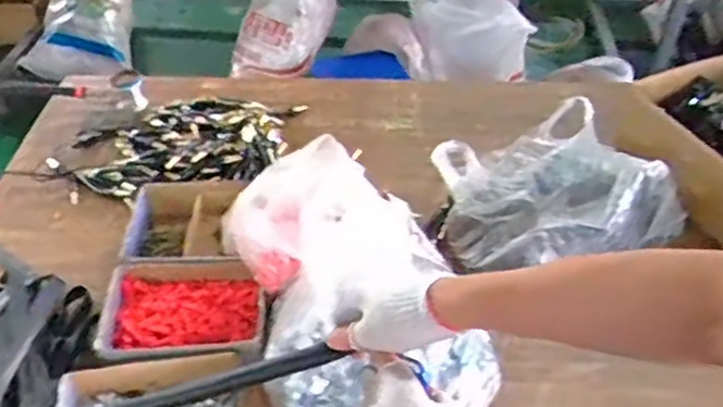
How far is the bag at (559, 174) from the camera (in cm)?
118.8
